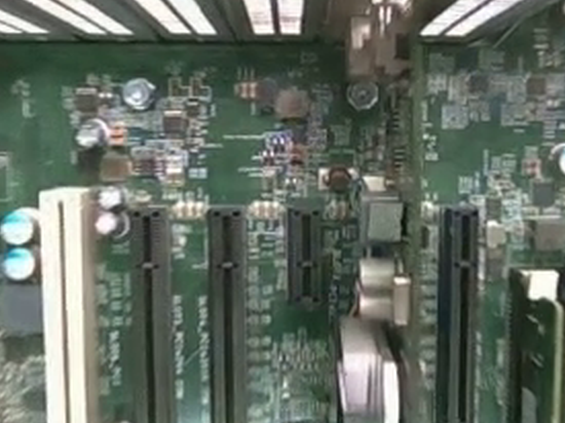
If I'm looking through this camera, how far away is the spot at pixel column 496, row 48?
Around 0.211 m.

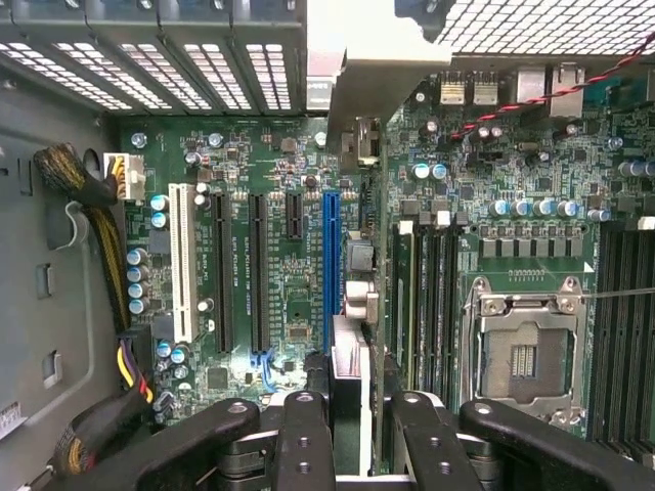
If I'm looking through this camera, how far away is the spot at pixel column 491, row 406?
Around 0.104 m.

